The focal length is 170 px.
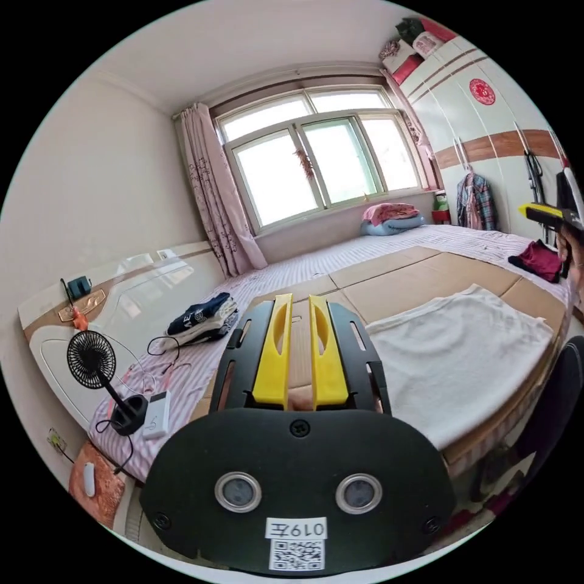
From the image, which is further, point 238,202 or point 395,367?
point 238,202

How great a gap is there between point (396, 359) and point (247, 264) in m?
2.850

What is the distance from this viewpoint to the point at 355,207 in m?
2.715

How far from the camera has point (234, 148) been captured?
8.536ft

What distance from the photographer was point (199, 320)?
0.998 meters

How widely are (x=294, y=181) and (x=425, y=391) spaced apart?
11.824 ft

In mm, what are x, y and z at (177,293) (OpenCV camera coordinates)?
(-1324, -38, 1663)

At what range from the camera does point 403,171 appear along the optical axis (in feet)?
8.936

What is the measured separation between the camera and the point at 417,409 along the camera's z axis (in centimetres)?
27.7

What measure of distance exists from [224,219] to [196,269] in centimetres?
106.7

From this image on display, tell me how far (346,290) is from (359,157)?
346.2 cm

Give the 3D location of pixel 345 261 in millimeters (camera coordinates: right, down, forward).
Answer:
(510, -355, 1674)

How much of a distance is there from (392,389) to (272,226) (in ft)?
10.537

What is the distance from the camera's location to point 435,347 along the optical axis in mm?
403

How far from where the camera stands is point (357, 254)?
1.776m

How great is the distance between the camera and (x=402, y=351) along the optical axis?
1.467 feet

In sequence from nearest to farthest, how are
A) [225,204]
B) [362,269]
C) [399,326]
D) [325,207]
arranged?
[399,326], [362,269], [225,204], [325,207]

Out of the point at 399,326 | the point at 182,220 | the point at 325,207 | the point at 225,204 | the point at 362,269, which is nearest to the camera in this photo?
the point at 399,326

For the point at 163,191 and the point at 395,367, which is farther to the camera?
the point at 163,191

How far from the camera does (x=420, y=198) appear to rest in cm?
258.2

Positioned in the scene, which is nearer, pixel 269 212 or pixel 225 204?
pixel 225 204

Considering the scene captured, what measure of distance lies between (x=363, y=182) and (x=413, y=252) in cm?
260.3

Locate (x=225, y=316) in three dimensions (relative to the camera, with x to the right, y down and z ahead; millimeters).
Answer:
(-467, 132, 1092)
